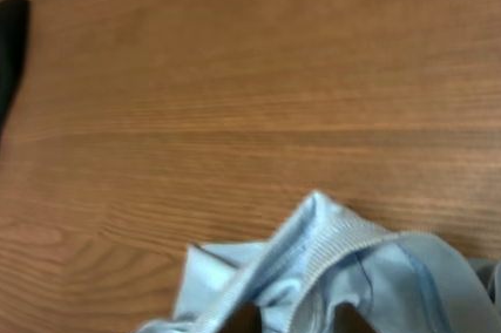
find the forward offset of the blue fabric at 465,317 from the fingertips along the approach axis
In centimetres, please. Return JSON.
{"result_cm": 2.2}

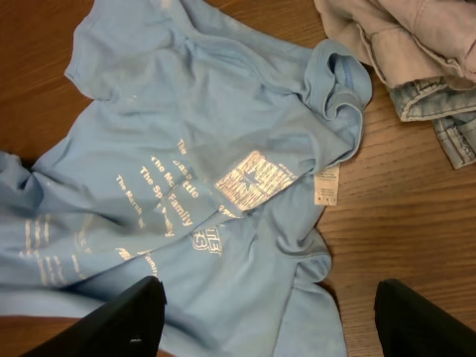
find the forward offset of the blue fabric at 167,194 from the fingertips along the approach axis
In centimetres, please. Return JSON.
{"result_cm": 23.5}

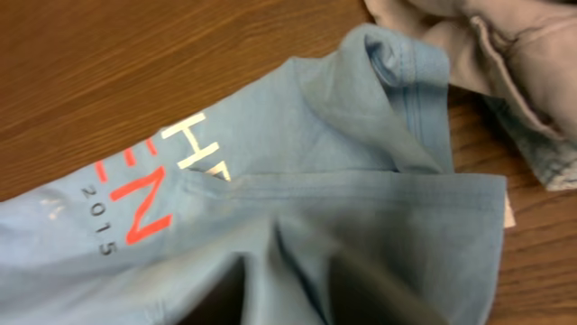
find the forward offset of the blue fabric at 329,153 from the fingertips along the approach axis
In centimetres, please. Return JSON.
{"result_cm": 9.8}

